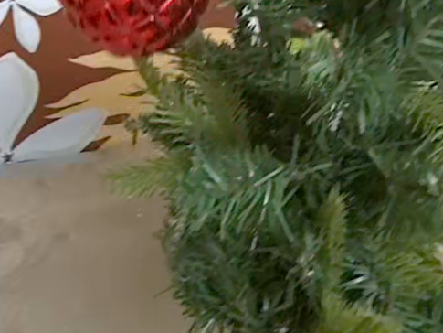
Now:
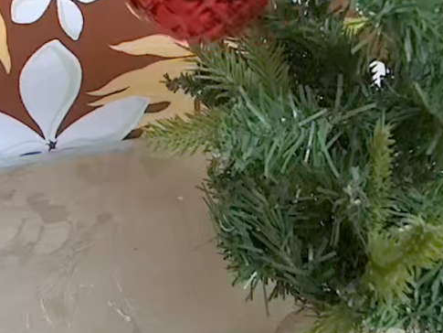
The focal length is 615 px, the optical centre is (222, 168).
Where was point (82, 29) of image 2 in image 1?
[40, 42]
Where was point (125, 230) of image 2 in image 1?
[82, 250]
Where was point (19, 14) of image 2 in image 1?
out of view
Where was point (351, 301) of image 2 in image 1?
out of view
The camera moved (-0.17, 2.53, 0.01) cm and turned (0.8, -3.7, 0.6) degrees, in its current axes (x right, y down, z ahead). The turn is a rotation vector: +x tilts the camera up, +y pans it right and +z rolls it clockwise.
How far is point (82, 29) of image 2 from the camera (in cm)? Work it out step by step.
Match in image 1: (40, 42)
Lens distortion: small, but non-square pixels can throw off triangulation
Depth ≈ 62.8 cm
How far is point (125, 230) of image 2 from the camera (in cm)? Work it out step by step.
Match in image 1: (82, 250)
Lens distortion: small, but non-square pixels can throw off triangulation
Depth ≈ 56.0 cm
